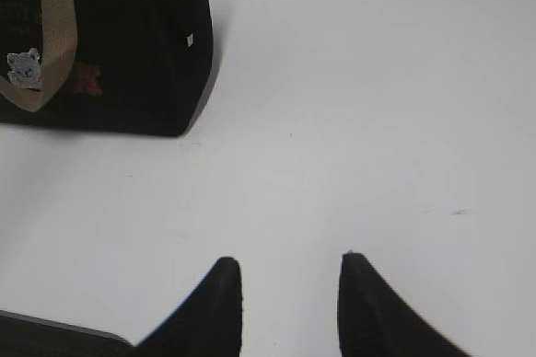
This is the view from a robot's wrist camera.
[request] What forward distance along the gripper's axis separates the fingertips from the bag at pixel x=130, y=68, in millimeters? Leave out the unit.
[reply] 294
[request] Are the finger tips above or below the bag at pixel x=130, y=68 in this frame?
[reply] below
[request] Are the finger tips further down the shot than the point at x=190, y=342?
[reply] no
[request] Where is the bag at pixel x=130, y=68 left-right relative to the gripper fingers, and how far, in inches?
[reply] left 5.1
